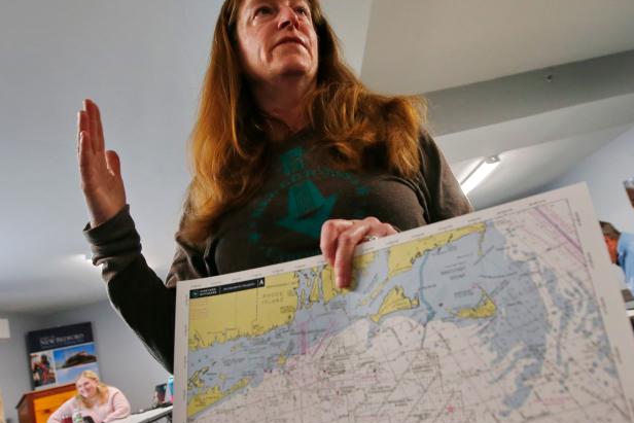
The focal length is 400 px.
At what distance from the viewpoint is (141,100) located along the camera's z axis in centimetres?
283

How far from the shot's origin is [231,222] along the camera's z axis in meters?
0.75

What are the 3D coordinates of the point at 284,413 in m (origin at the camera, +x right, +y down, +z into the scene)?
(-0.04, 0.26, 0.49)

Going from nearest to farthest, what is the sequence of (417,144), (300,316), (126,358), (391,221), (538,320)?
(538,320) → (300,316) → (391,221) → (417,144) → (126,358)

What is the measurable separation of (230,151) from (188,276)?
282 millimetres

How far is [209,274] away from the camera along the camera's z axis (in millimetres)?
778

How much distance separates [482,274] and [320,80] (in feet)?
2.20

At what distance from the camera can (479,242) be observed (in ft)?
1.58

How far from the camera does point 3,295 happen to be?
19.5 ft

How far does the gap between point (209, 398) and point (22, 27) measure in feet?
7.89

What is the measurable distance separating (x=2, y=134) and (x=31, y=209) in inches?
50.5

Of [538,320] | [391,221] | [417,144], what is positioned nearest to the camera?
[538,320]

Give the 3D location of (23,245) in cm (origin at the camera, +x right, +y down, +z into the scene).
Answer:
(-342, 41, 442)

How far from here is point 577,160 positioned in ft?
23.0

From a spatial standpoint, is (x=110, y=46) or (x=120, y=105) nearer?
(x=110, y=46)

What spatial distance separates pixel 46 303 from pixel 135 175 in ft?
16.4

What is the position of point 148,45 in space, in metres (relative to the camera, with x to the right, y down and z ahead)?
(-1.01, -0.97, 2.44)

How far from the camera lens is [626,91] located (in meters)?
3.89

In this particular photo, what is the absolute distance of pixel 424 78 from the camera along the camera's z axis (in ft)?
11.7

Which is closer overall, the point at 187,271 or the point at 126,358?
the point at 187,271

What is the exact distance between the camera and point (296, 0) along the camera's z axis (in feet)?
3.09

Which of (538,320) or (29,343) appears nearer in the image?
(538,320)

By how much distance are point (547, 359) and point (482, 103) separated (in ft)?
12.5
